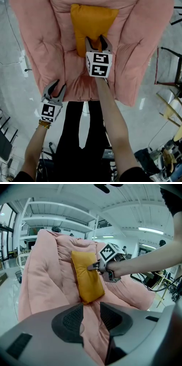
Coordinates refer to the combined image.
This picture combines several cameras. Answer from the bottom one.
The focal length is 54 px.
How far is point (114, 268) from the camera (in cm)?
20.1
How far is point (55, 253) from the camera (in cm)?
26.1
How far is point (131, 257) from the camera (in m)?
3.741
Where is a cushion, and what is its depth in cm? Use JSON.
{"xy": [87, 278], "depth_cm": 31.9}
